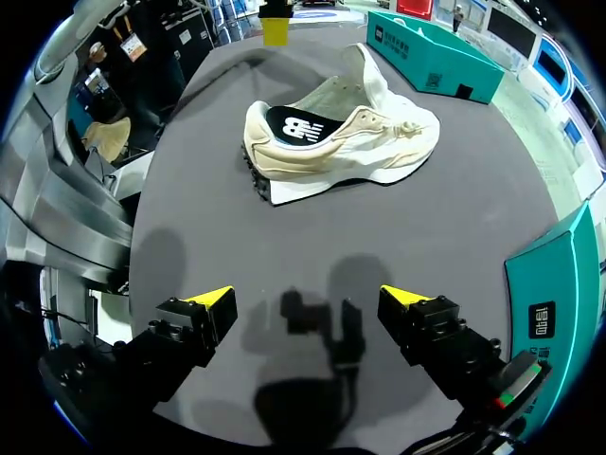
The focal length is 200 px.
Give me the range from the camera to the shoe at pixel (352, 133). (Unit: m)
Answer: The shoe at pixel (352, 133) sits about 0.183 m away.
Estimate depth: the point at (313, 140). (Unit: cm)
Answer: Estimated at 21.8 cm.
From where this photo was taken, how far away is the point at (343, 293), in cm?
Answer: Approximately 21.2 cm.
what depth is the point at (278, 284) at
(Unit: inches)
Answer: It's about 8.7 in away.
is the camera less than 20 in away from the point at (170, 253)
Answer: Yes.
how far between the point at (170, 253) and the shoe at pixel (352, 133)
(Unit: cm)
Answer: Around 29.0 cm, point to point.
